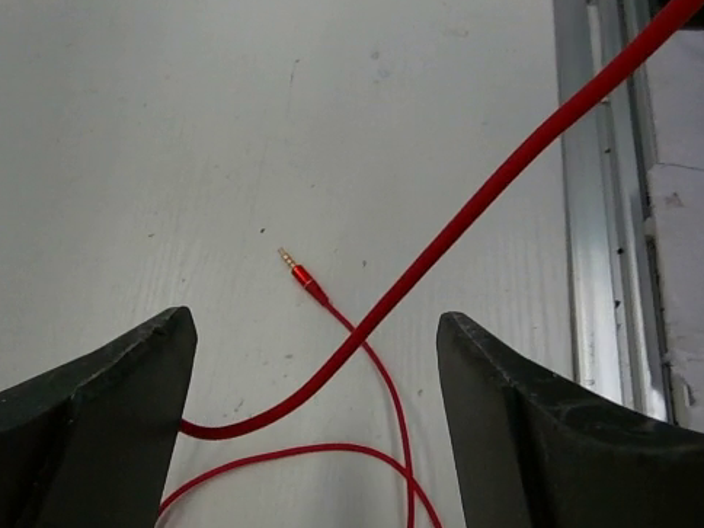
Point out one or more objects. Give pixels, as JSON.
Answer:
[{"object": "thin red audio cable", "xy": [505, 173]}]

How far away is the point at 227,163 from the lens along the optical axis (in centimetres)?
32.8

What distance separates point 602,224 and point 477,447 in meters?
0.223

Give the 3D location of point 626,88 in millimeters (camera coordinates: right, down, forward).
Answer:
(158, -101, 330)

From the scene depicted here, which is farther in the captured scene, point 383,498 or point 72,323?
point 72,323

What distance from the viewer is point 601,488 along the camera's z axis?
0.190ft

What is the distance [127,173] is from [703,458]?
13.22 inches

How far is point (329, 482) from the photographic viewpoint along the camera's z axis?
0.847 ft

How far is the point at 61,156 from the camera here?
1.118 feet

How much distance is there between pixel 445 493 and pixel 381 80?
23.0 cm

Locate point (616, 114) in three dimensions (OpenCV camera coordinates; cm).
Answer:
(14.9, -8.4, 32.4)

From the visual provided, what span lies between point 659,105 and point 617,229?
0.080 metres

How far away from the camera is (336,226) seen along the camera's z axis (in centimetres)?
30.7

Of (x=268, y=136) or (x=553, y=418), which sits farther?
(x=268, y=136)

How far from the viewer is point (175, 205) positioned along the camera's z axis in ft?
1.052

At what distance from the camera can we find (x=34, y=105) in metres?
0.358

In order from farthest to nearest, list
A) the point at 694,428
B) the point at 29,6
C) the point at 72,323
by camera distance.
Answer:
the point at 29,6 > the point at 72,323 > the point at 694,428

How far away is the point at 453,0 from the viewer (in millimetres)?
360
